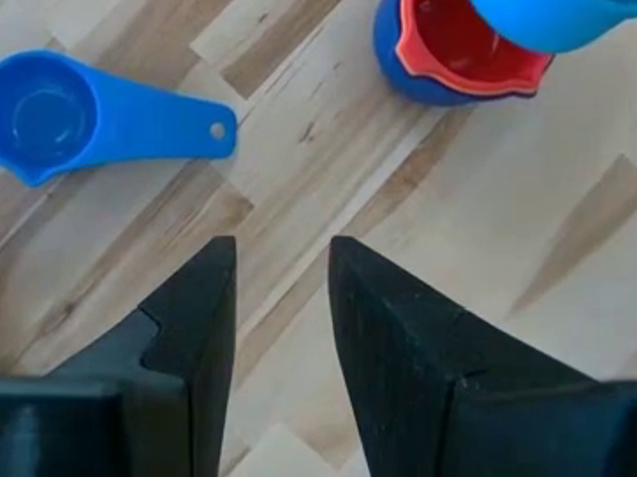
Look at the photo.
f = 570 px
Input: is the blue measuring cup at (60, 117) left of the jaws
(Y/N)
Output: Y.
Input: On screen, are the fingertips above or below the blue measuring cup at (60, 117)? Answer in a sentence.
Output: In the photo, the fingertips are below the blue measuring cup at (60, 117).
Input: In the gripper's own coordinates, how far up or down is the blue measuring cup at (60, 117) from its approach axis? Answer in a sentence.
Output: Shift 2.3 cm down.
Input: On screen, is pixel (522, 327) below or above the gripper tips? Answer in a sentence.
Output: Pixel (522, 327) appears below the gripper tips in the picture.
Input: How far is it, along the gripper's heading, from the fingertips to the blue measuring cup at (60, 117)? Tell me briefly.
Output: Still 19.2 cm.
